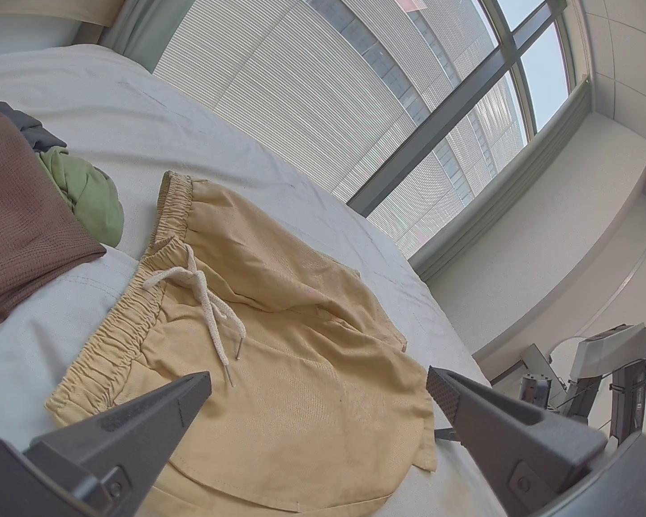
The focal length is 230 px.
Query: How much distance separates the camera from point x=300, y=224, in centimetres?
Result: 55.8
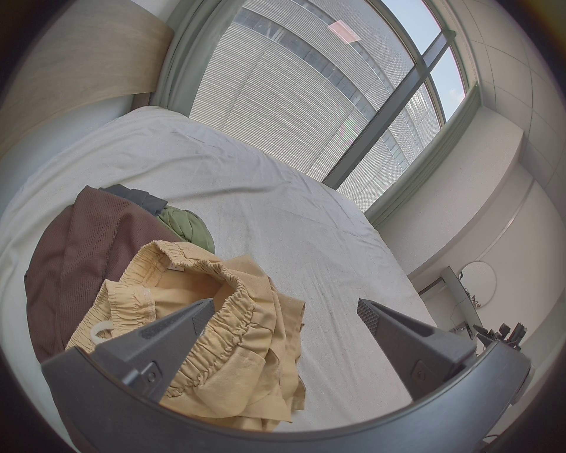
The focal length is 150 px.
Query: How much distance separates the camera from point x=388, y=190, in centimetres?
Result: 158.7
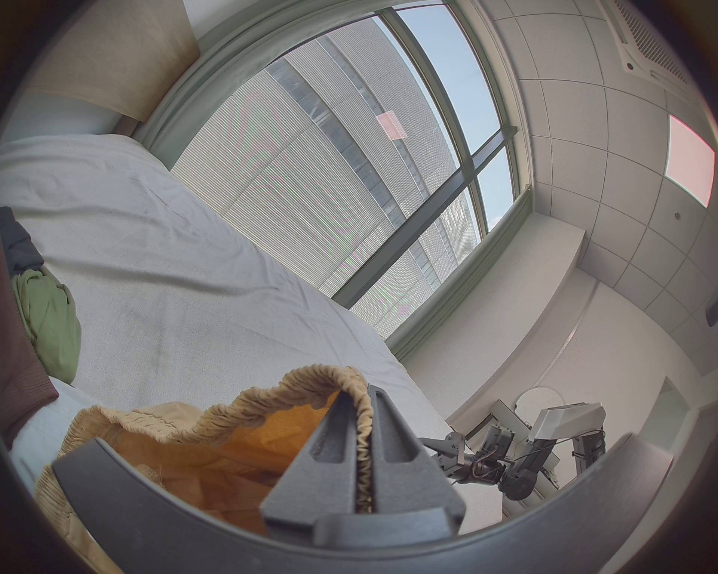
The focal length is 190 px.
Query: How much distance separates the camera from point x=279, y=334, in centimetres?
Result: 46.5
